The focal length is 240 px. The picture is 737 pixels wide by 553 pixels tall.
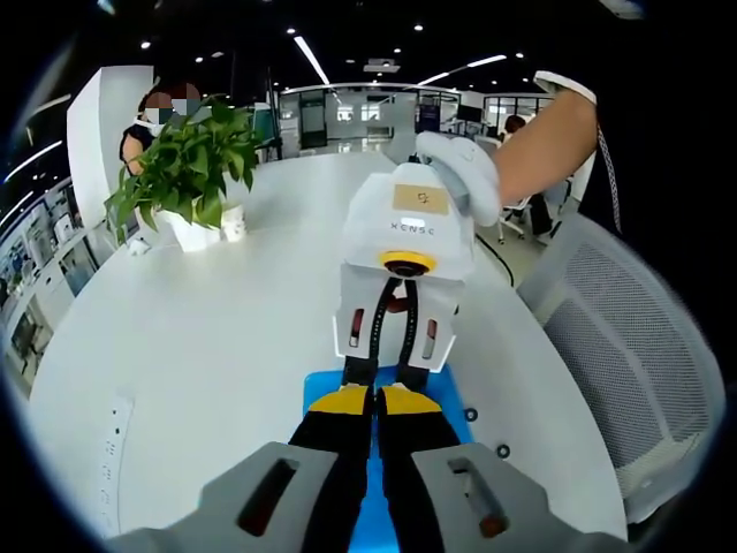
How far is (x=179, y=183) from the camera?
32.9 centimetres

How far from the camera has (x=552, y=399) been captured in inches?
7.47

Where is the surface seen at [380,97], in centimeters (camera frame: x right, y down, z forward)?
(20.6, -407.0, 441.6)

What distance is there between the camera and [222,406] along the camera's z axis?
0.644ft

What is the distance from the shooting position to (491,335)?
0.903 ft

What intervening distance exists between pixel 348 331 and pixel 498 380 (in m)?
0.18

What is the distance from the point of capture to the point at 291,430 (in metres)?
0.19

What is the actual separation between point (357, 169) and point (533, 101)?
546.7 centimetres

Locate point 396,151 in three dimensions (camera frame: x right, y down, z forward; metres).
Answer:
(0.143, -0.705, 1.237)

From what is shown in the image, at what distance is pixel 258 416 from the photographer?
0.19 meters

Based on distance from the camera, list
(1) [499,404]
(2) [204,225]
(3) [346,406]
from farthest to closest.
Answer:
1. (2) [204,225]
2. (1) [499,404]
3. (3) [346,406]

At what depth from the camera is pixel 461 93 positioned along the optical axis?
434.4 centimetres

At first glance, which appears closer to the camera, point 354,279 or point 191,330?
point 354,279

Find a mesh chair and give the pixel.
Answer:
(628, 334)

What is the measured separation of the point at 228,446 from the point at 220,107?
0.59m

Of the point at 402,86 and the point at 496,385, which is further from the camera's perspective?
the point at 402,86

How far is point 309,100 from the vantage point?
14.486ft

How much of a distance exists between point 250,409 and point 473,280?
14.09 inches
